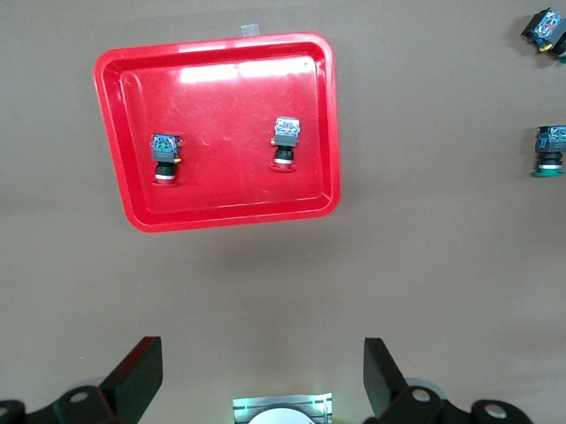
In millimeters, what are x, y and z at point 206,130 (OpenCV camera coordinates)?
(-120, -129, 516)

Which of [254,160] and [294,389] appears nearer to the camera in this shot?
[254,160]

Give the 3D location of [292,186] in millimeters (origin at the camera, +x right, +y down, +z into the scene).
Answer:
(10, -46, 545)

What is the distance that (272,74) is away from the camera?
0.498m

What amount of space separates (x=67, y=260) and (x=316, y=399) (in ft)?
1.709

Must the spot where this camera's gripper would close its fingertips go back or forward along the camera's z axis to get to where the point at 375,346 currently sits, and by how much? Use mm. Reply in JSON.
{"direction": "back", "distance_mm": 26}

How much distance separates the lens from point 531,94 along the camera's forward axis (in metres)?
0.521

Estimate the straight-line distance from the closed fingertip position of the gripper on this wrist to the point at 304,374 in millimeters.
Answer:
544

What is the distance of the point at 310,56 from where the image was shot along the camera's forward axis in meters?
0.491

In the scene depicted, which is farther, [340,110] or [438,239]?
[438,239]

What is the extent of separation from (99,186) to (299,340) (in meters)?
0.430

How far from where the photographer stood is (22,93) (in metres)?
0.492

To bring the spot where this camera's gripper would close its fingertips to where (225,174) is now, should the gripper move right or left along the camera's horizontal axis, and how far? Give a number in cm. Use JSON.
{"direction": "left", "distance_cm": 8.4}

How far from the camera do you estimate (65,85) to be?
49.1 centimetres

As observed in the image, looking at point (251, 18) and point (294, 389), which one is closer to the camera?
point (251, 18)

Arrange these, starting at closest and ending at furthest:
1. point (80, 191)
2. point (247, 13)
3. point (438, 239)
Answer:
point (247, 13)
point (80, 191)
point (438, 239)

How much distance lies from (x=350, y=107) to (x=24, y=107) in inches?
18.93

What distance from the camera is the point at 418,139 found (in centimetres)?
53.3

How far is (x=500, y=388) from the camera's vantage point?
0.678 m

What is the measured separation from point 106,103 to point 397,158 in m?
0.436

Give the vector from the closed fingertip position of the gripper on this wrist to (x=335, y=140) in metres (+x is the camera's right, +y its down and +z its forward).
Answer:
(0.084, -0.174, 0.340)

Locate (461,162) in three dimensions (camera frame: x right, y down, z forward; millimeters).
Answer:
(281, -85, 546)

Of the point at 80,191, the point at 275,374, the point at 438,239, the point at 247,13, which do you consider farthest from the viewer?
the point at 275,374

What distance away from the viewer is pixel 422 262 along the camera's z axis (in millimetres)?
593

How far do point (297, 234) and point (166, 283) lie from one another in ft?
0.787

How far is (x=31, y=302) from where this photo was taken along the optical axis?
1.920 ft

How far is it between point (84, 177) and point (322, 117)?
37.8 cm
